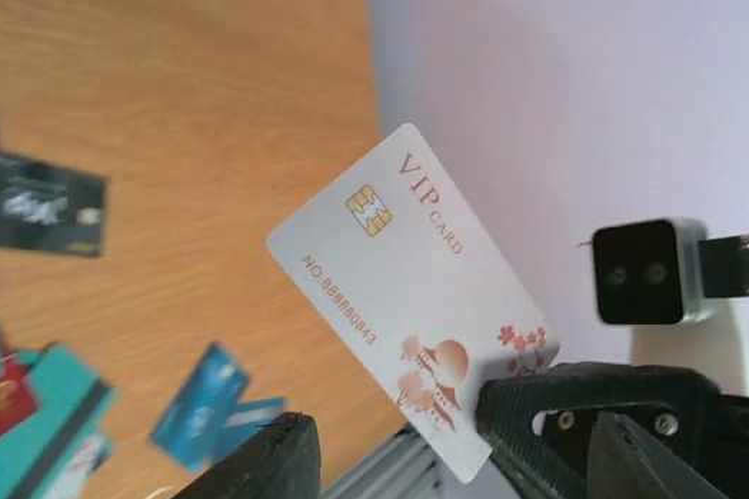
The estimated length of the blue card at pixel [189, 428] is 8 centimeters.
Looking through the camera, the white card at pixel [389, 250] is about 14 centimeters away.
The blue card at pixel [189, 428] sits 41 centimeters from the camera.
